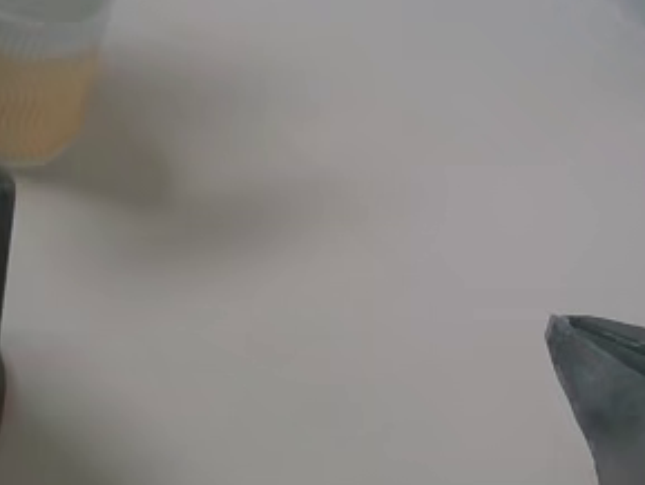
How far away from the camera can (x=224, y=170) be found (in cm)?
43.6

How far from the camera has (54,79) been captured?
355mm

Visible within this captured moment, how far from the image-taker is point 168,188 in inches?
16.27

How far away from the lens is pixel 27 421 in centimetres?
29.8

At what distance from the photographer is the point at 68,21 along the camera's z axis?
0.34 metres

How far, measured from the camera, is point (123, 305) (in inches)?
13.96
